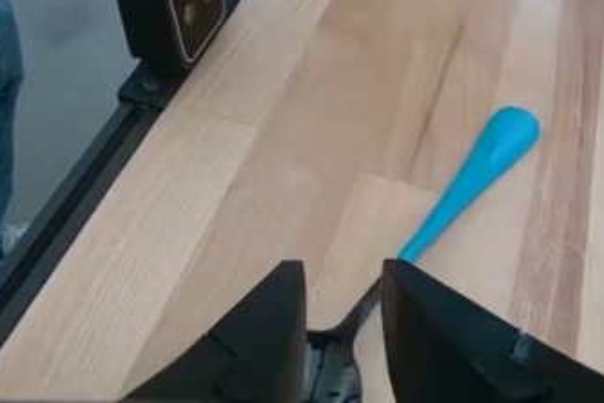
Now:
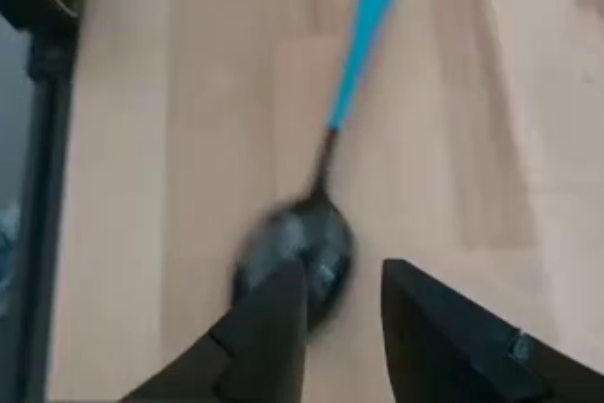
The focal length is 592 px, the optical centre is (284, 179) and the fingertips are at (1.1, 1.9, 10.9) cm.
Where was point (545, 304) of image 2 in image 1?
out of view
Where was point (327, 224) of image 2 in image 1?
[347, 372]
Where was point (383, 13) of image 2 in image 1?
[478, 192]
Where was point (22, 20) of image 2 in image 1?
[140, 49]
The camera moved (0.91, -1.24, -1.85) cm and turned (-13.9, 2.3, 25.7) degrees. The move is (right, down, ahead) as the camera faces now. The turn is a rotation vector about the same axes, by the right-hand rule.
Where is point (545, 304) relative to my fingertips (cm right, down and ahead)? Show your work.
Same point in image 1: out of view, so can't triangulate
Estimated depth ≈ 20.2 cm
Right of the camera = (x - centre x) · depth / focal length = (545 - 284) · 20.2 / 592 = 8.9 cm
Down from the camera = (y - centre y) · depth / focal length = (304 - 179) · 20.2 / 592 = 4.3 cm
Offset = (right, down, depth) - fingertips = (8.9, 4.3, 20.2) - (1.1, 1.9, 10.9) = (7.8, 2.4, 9.3) cm
Between the fingers? no
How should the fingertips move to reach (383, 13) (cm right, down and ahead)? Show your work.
Same point in image 1: (478, 192)
Lens distortion: small
With the camera's turn undone = (478, 192) rotated by (13.9, -2.3, -25.7) degrees = (414, -32)
Shift in y = -32 - 13 = -45 px
Pixels from centre = -32 - 179 = -211 px
Depth = (focal length · move down - pixels from centre · move ahead) / shift = (592 · (-1.24) - (-211) · (-1.85)) / (-45) = (-734.08 - 390.35) / (-45) = -1124.43 / (-45) = 25.0 cm
Right of the camera = (x - centre x) · depth / focal length = (383 - 284) · 25.0 / 592 = 4.2 cm
Down from the camera = (y - centre y) · depth / focal length = (13 - 179) · 25.0 / 592 = -7.0 cm
Offset = (right, down, depth) - fingertips = (4.2, -7.0, 25.0) - (1.1, 1.9, 10.9) = (3.1, -8.9, 14.1) cm
Between the fingers? no
